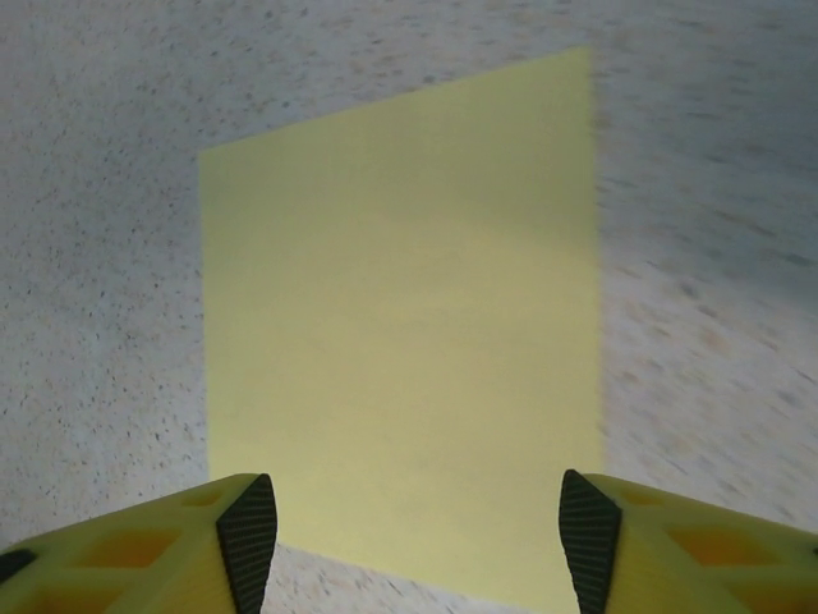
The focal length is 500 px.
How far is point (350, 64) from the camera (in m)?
0.211
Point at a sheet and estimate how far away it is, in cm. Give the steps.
Position in the image: (403, 320)
Edges: (394, 97), (410, 578)
Apparent size = sqrt((410 - 394)^2 + (578 - 97)^2) = 481 px
Real size: about 19.5 cm
Distance from the camera = focal length * real size / apparent size = 500 * 19.5 / 481 = 20.3 cm
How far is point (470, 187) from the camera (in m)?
0.186
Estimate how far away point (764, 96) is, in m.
0.141
